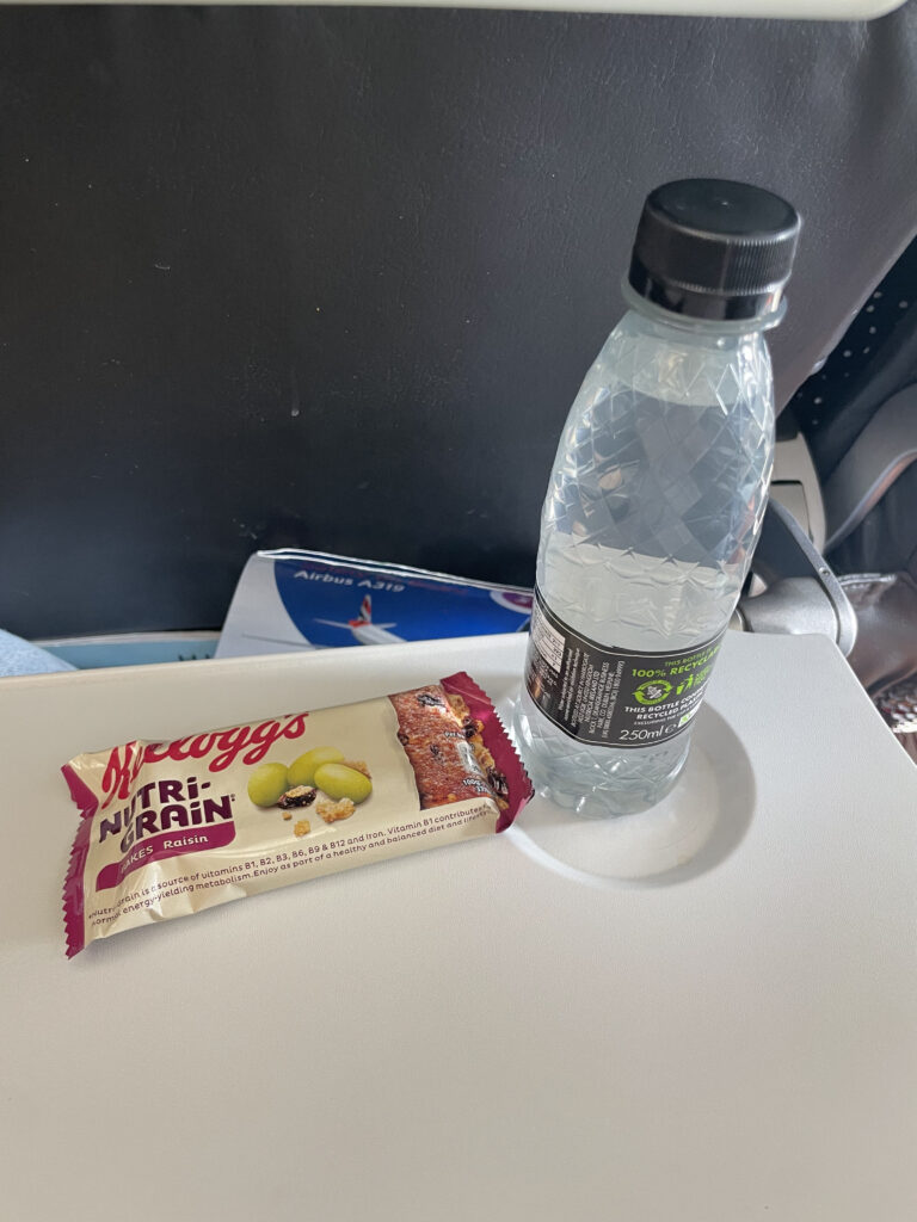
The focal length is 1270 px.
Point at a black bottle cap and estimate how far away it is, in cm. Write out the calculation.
Location: (714, 250)
Opposite edges: (633, 251), (795, 247)
Size in the image = √((795 − 633)² + (251 − 247)²) = 162 px
Real size ≈ 3.2 cm
Distance from the camera = focal length × real size / size in the image = 1270 × 3.2 / 162 = 25.1 cm
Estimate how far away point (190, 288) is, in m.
0.336
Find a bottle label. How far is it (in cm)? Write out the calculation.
Location: (614, 683)
Opposite edges: (525, 664), (700, 703)
Size in the image = √((700 − 525)² + (703 − 664)²) = 179 px
Real size ≈ 4.2 cm
Distance from the camera = focal length × real size / size in the image = 1270 × 4.2 / 179 = 29.8 cm
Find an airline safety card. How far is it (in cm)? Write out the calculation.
Location: (357, 605)
Opposite edges: (231, 605), (530, 605)
Size in the image = 530 − 231 = 299 px
Real size ≈ 9.9 cm
Distance from the camera = focal length × real size / size in the image = 1270 × 9.9 / 299 = 42.1 cm
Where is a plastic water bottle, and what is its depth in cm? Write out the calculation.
Location: (657, 501)
Opposite edges: (583, 814), (730, 184)
Size in the image = √((730 − 583)² + (814 − 184)²) = 647 px
Real size ≈ 15.8 cm
Distance from the camera = focal length × real size / size in the image = 1270 × 15.8 / 647 = 31.0 cm
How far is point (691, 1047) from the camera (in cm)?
28.6
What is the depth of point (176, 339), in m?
0.346
